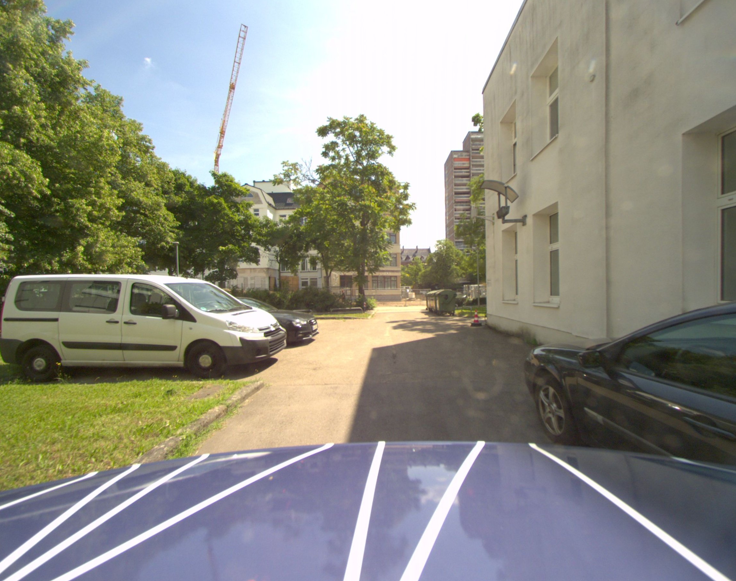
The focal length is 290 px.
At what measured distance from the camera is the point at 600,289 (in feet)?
15.5

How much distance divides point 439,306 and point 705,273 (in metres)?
12.7

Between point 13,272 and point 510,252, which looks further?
point 13,272

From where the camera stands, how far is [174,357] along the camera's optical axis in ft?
17.1

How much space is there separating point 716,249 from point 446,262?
59.4 m

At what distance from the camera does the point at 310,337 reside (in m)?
8.33

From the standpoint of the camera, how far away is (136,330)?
5.26m

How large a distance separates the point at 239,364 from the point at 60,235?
10.4m

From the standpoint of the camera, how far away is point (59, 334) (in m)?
5.37

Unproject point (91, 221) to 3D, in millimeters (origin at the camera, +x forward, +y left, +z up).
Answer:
(11415, 10150, 2535)

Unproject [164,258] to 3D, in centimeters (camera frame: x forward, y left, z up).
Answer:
(2118, 1400, 221)

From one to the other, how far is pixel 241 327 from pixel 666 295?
6.56 meters

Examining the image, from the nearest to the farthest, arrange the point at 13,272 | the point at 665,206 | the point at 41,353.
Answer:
the point at 665,206, the point at 41,353, the point at 13,272

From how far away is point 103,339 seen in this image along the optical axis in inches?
208

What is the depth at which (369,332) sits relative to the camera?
10847 millimetres

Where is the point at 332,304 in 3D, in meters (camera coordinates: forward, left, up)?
(21.28, 2.48, -1.05)

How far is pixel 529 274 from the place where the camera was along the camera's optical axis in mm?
7408

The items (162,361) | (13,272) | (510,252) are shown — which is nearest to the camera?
(162,361)

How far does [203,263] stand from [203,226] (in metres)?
3.97

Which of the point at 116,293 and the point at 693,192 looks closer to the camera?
the point at 693,192

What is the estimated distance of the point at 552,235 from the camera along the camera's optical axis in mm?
7030

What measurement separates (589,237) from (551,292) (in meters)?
2.40

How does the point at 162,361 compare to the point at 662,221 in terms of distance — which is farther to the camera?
the point at 162,361
